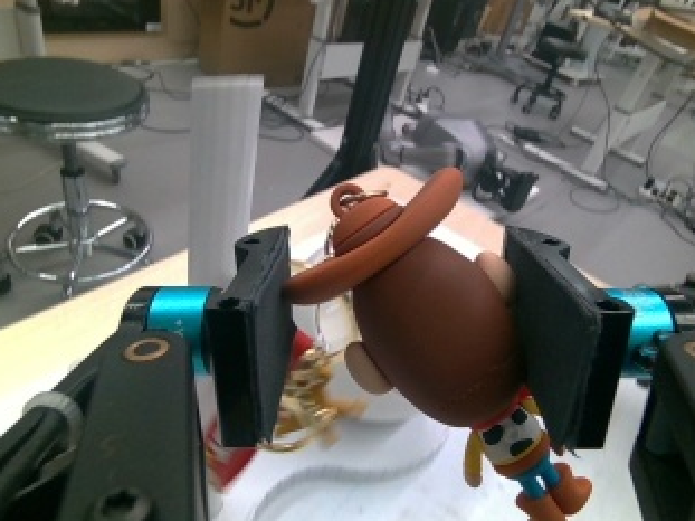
When you look at this photo, can you tell me which of the two, the spot at (x=79, y=278) or the spot at (x=492, y=148), is positioned farther away from the camera that took it? the spot at (x=492, y=148)
what is distance of the spot at (x=501, y=280) to the camera
Answer in metres. 0.10m
Which has the lower depth value, the spot at (x=168, y=191) or the spot at (x=318, y=439)? the spot at (x=318, y=439)
Depth estimate for the spot at (x=282, y=139), please. Answer in metres. 2.29m
what depth is the spot at (x=425, y=48) at
Answer in metres. 3.76m
Distance, the spot at (x=318, y=439) to the spot at (x=501, y=280), in metres? 0.25m
how far is it the spot at (x=168, y=191) to the spot at (x=79, y=278)
Answer in metres. 0.54m
